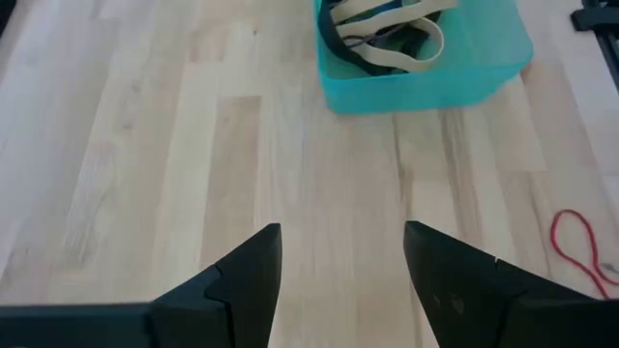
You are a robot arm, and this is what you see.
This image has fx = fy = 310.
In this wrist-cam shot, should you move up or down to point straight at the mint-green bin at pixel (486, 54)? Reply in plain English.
Should be up.
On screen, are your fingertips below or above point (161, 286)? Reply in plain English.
The fingertips appear above point (161, 286) in the picture.
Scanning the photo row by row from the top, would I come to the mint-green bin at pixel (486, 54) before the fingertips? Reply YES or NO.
YES.
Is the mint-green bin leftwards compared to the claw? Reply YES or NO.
NO
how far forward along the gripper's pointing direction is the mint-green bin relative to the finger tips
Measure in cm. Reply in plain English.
Roughly 25.7 centimetres ahead of the tips.
